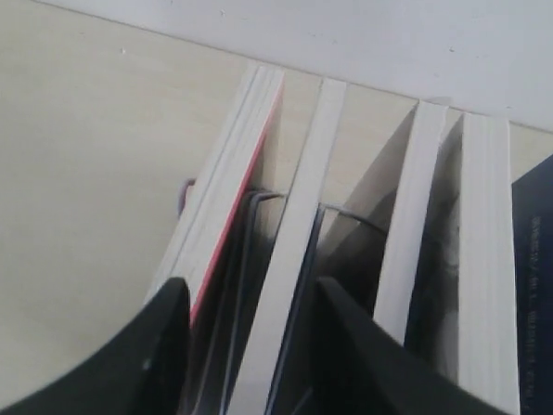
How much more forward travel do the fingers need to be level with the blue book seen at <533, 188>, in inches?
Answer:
3.3in
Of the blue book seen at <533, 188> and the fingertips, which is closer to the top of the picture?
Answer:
The blue book seen at <533, 188>
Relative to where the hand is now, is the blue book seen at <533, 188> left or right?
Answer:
Right
